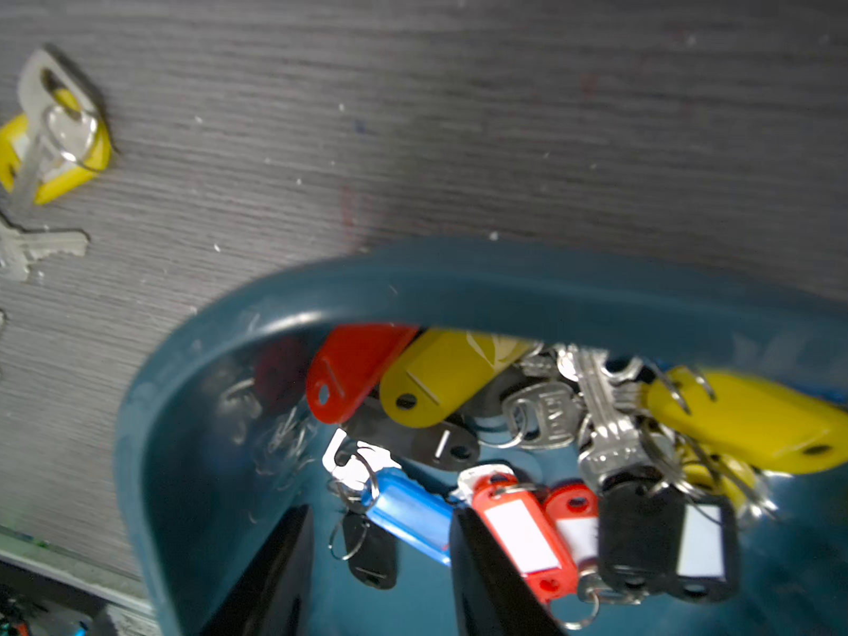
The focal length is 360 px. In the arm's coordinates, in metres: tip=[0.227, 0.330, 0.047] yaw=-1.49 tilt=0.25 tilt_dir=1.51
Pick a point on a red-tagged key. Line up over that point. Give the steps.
Red-tagged key: pixel (506, 506)
Going straight down, the gripper lands at: (407, 467)
Offset right in the picture ≈ 0.032 m
Offset up in the picture ≈ -0.014 m
Picture right, in the arm's axes = (cos(yaw), sin(yaw)) = (cos(-1.49), sin(-1.49)) = (0.081, -0.997)
Picture up, in the arm's axes = (-sin(yaw), cos(yaw)) = (0.997, 0.081)
Move = offset right * picture right + offset up * picture up = 0.032 * (0.081, -0.997) + (-0.014) * (0.997, 0.081) = (-0.011, -0.033) m
New position = tip + move = (0.227, 0.330) + (-0.011, -0.033) = (0.216, 0.297) m
Length of the move = sqrt((-0.011)^2 + (-0.033)^2) = 0.035 m
Lined up before the move (within 0.02 m)? 0.035 >= 0.02, so no
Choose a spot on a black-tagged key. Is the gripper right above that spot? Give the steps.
Black-tagged key: pixel (376, 559)
Going straight down, the gripper lands at: (407, 467)
Offset right in the picture ≈ -0.011 m
Offset up in the picture ≈ -0.051 m
Picture right, in the arm's axes = (cos(yaw), sin(yaw)) = (cos(-1.49), sin(-1.49)) = (0.081, -0.997)
Picture up, in the arm's axes = (-sin(yaw), cos(yaw)) = (0.997, 0.081)
Move = offset right * picture right + offset up * picture up = -0.011 * (0.081, -0.997) + (-0.051) * (0.997, 0.081) = (-0.052, 0.007) m
New position = tip + move = (0.227, 0.330) + (-0.052, 0.007) = (0.175, 0.337) m
Length of the move = sqrt((-0.052)^2 + 0.007^2) = 0.052 m
Lined up (within 0.02 m)? 0.052 >= 0.02, so no
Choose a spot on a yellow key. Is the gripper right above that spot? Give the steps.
Yellow key: pixel (764, 425)
Going straight down, the gripper lands at: (407, 467)
Offset right in the picture ≈ 0.084 m
Offset up in the picture ≈ 0.031 m
Picture right, in the arm's axes = (cos(yaw), sin(yaw)) = (cos(-1.49), sin(-1.49)) = (0.081, -0.997)
Picture up, in the arm's axes = (-sin(yaw), cos(yaw)) = (0.997, 0.081)
Move = offset right * picture right + offset up * picture up = 0.084 * (0.081, -0.997) + 0.031 * (0.997, 0.081) = (0.038, -0.081) m
New position = tip + move = (0.227, 0.330) + (0.038, -0.081) = (0.265, 0.249) m
Length of the move = sqrt(0.038^2 + (-0.081)^2) = 0.089 m
Lined up (within 0.02 m)? 0.089 >= 0.02, so no
